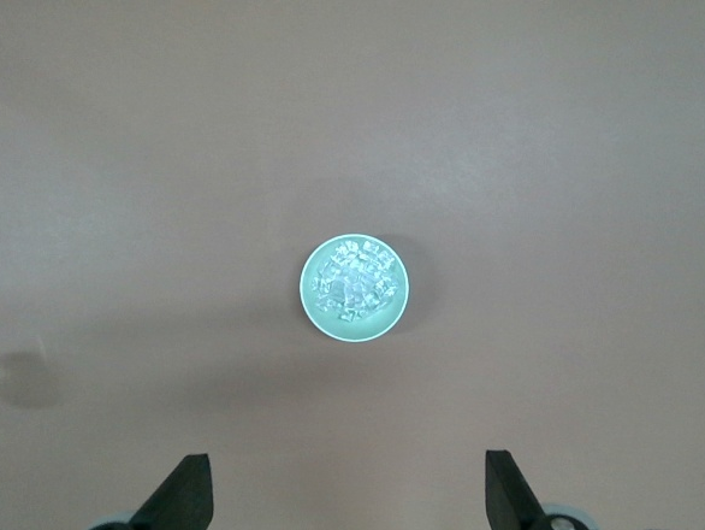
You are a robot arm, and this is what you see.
Q: Are my fingertips within 10 inches of the green bowl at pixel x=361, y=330?
A: No
